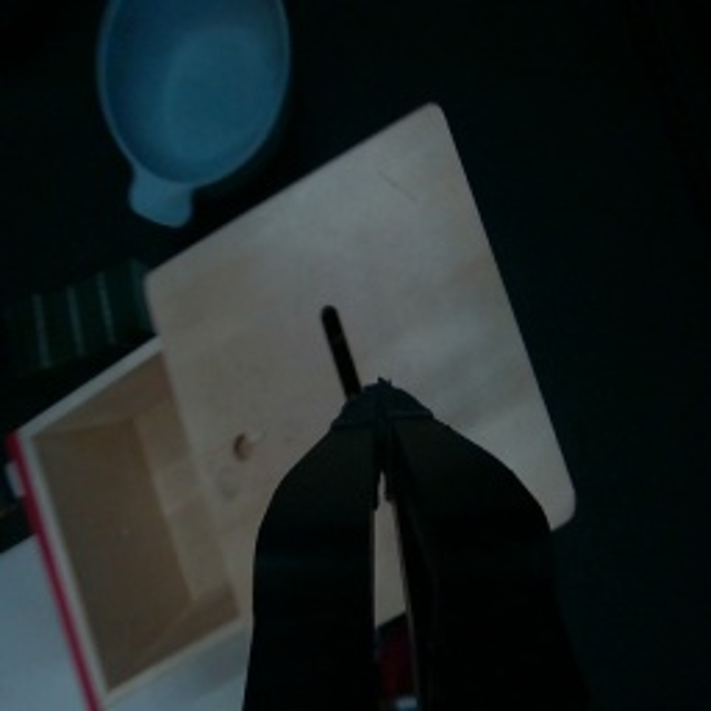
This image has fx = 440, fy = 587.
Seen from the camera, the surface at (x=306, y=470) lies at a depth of 9.0 centimeters.
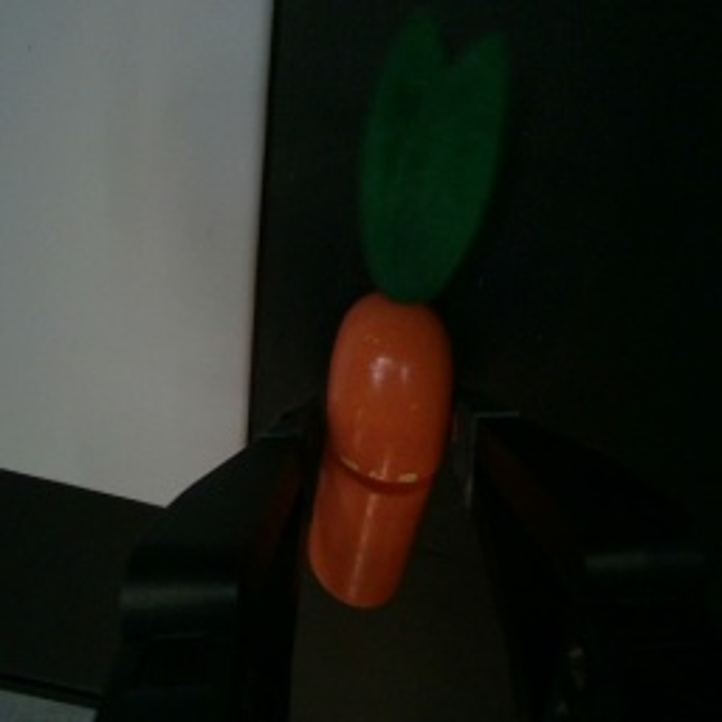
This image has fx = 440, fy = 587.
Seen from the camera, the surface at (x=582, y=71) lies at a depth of 11.5 centimeters.
